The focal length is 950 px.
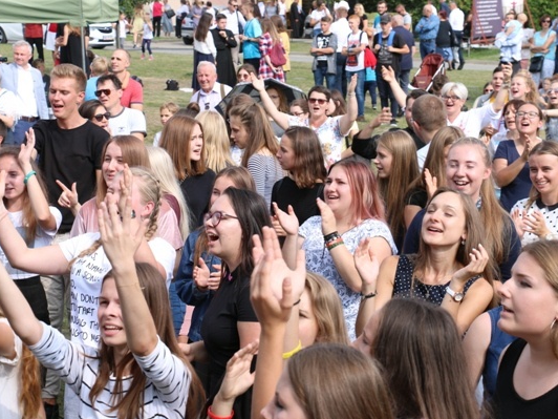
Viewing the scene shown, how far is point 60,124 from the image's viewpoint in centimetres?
706

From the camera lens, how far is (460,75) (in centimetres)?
2520

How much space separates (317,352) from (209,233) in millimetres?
1770

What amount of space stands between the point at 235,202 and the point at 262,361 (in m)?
1.31

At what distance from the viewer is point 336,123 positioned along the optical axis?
9233mm

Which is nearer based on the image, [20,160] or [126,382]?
[126,382]

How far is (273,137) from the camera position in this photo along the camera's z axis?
8.05 meters

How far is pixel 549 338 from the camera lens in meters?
3.36

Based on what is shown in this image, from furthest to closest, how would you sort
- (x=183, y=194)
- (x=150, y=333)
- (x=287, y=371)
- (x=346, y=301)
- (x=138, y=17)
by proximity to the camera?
(x=138, y=17), (x=183, y=194), (x=346, y=301), (x=150, y=333), (x=287, y=371)

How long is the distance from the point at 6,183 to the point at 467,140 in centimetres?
289

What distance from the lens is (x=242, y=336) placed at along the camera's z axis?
388 cm

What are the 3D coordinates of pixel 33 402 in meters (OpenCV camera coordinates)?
(-1.03, 0.81, 3.99)

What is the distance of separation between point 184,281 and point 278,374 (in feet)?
7.87

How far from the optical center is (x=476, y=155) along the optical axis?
232 inches

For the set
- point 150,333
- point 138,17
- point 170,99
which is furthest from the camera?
point 138,17

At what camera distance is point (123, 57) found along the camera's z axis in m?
11.2

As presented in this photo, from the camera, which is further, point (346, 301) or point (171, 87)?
point (171, 87)

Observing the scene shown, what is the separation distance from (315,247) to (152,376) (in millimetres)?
2129

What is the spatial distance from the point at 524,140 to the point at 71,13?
710 centimetres

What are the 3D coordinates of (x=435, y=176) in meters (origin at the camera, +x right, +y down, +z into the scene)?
(1.07, -0.22, 6.49)

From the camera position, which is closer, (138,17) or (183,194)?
(183,194)

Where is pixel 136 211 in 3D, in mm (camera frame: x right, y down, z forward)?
(-720, 11, 4809)

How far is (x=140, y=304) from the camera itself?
3385 mm
